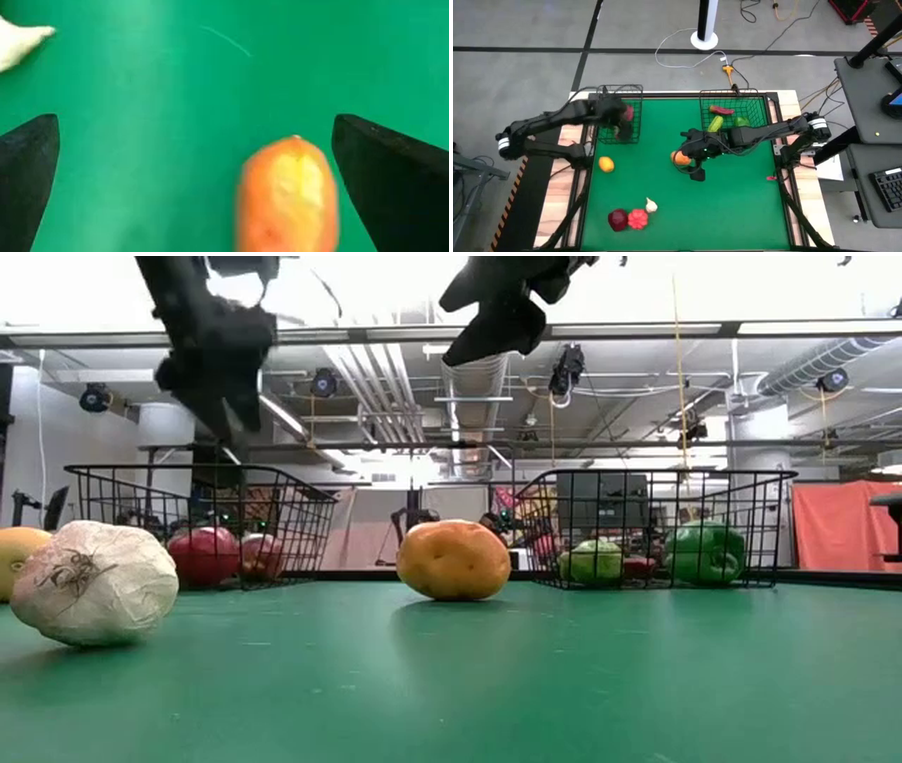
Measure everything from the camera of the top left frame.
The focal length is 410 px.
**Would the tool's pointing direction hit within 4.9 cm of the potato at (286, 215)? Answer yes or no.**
no

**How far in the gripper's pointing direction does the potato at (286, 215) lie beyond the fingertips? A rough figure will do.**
8 cm

